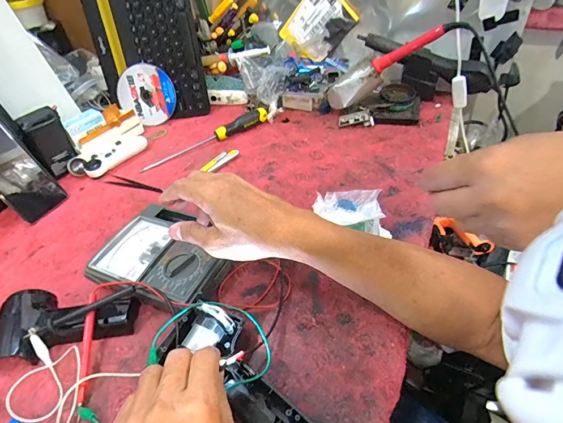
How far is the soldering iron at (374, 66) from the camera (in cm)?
59.2
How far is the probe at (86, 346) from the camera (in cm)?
35.7
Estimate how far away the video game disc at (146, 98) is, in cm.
70.4
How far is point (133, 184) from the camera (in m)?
0.572
